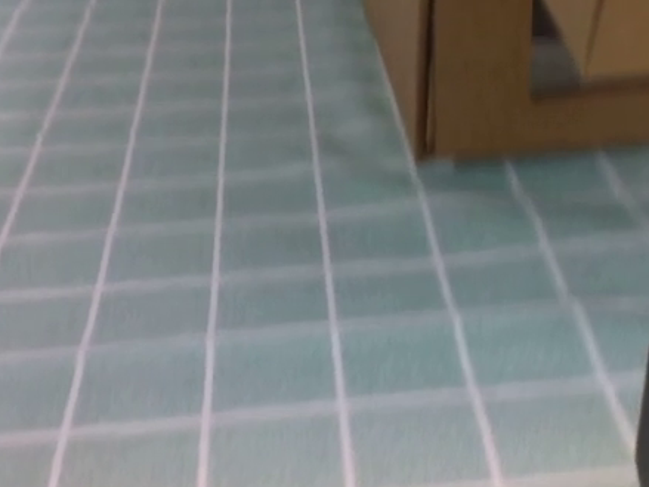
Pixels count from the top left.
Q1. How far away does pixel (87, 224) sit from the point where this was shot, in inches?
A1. 16.3

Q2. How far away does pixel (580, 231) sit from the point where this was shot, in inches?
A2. 15.6

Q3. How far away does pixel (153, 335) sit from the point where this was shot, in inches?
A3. 13.9

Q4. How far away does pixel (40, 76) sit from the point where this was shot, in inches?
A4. 21.3

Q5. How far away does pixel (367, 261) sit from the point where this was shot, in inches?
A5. 15.1

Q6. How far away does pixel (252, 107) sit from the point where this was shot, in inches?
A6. 19.7

